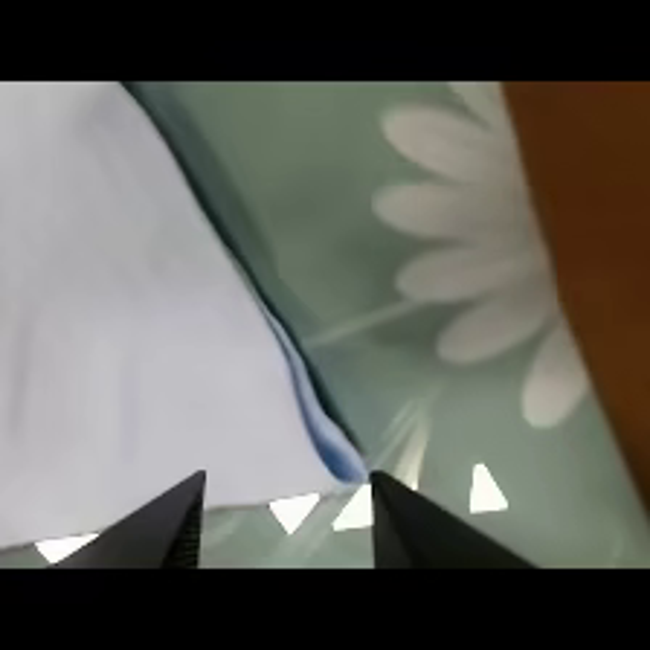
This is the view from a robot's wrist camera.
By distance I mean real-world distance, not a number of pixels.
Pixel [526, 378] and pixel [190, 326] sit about 11.6 cm from each other.
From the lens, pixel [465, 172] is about 15.8 cm away.
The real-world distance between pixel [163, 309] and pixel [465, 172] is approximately 12.1 cm.
